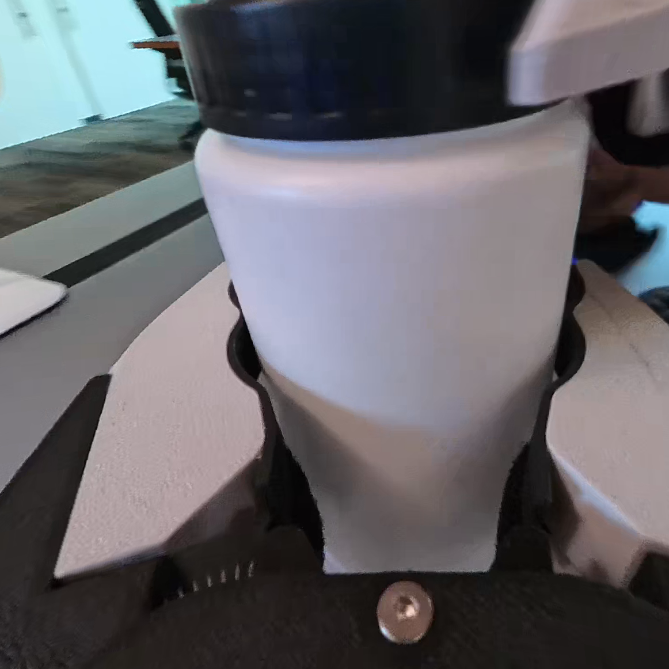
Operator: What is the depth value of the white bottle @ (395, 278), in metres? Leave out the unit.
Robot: 0.066
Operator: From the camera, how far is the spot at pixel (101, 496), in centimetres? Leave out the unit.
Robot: 7.4
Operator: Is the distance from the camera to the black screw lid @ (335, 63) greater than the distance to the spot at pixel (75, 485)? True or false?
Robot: False
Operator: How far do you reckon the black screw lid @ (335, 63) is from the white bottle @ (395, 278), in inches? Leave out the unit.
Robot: 1.1
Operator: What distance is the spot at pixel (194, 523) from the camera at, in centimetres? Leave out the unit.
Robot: 6.9
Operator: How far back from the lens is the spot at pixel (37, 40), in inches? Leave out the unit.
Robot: 164.3
